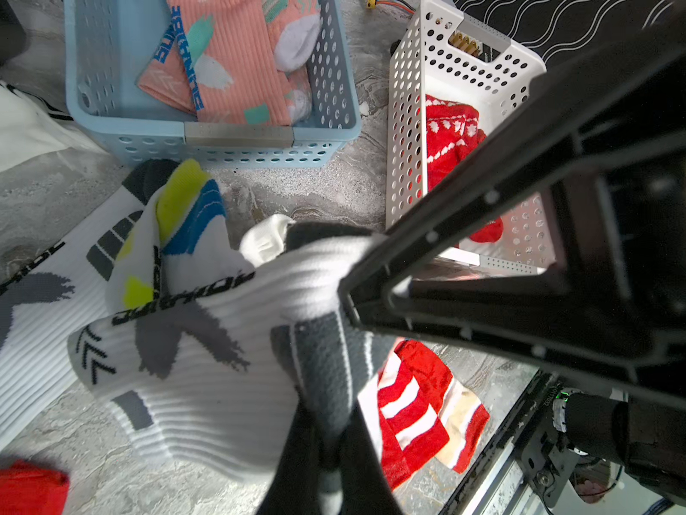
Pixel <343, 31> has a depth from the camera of 10.4 in.
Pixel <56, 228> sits 8.6 in from the camera.
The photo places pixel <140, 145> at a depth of 8.3 in.
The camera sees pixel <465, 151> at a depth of 12.8 in.
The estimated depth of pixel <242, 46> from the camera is 9.6 in.
